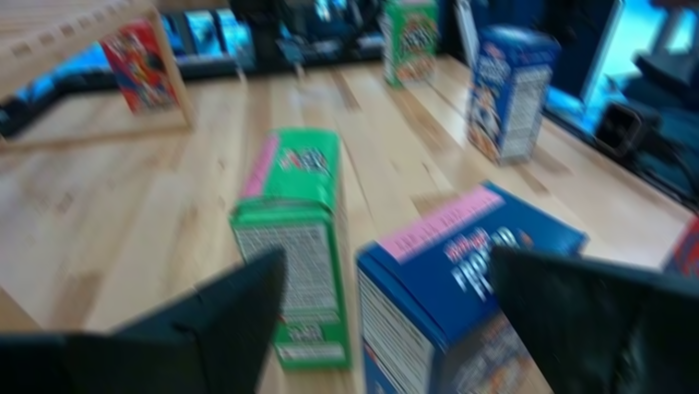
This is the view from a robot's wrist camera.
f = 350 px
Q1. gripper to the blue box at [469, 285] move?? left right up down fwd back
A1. 2.5cm to the right / 0.4cm down / 0.6cm back

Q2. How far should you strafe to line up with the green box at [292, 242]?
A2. 3.6cm to the left

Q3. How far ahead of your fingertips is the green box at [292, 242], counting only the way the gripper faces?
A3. 3.9cm

